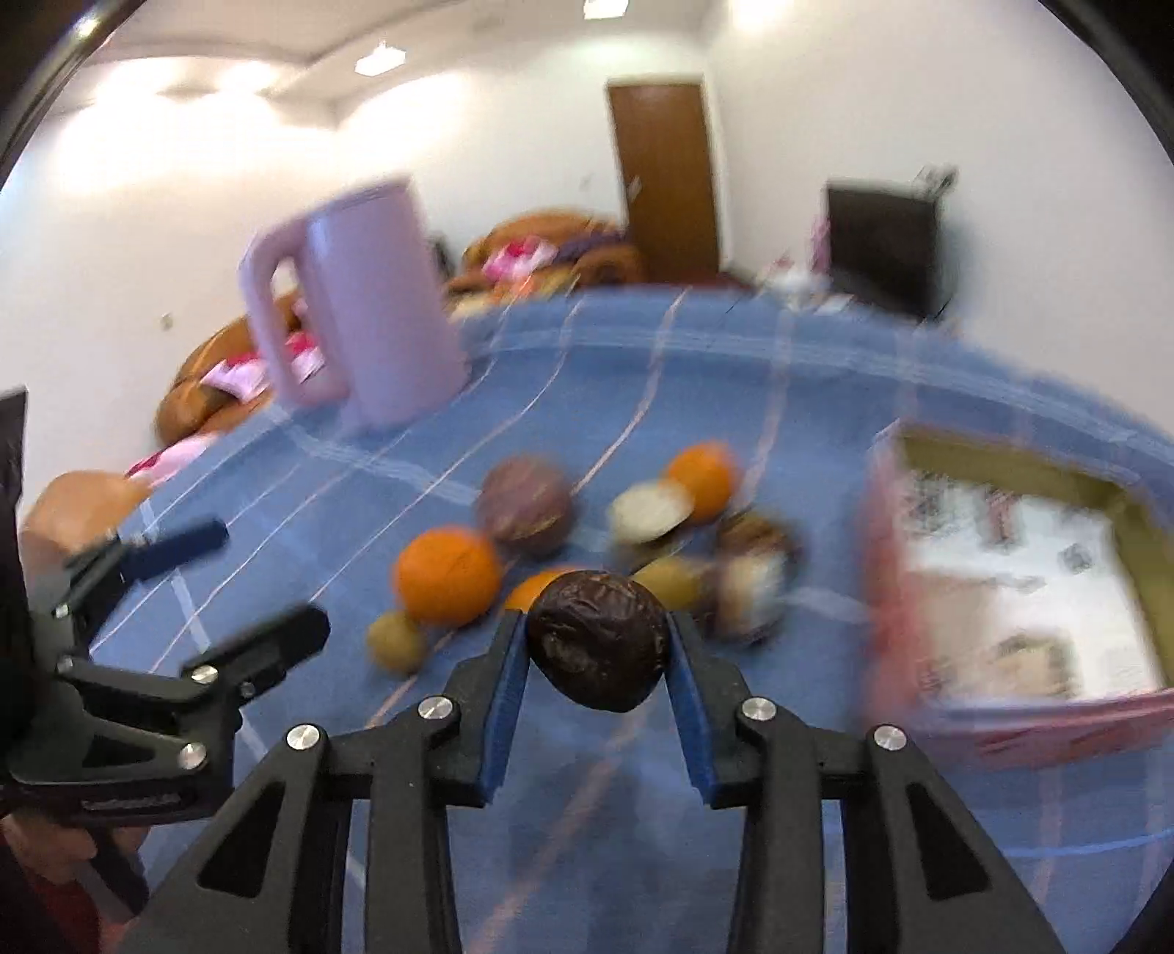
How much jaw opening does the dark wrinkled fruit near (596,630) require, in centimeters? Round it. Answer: roughly 4 cm
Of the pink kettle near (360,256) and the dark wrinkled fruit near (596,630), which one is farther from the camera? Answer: Looks like the pink kettle.
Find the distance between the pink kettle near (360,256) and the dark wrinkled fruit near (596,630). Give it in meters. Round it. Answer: About 0.35 m, straight-line.
